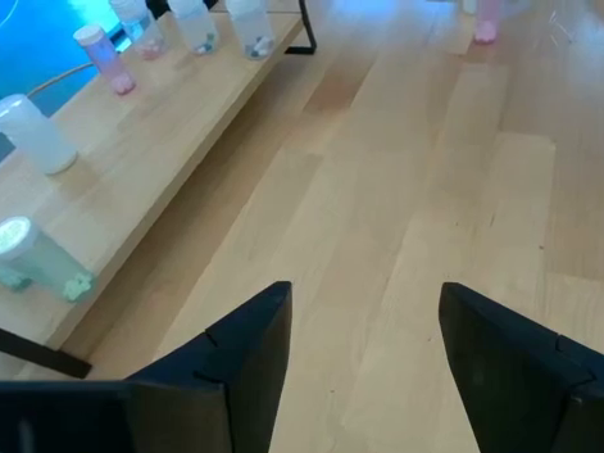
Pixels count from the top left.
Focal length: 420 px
<question>With the camera turning leftward, would whatever is at the centre of the current view leave the shot earlier or later than the small pale bottle at <18, 245>?
a: later
b: earlier</question>
<answer>b</answer>
<question>In a 1x2 grid whose cells are indexed by increasing x, which cell contains the white bottle at <18, 119>, column 0 or column 1?
a: column 0
b: column 1</question>
<answer>a</answer>
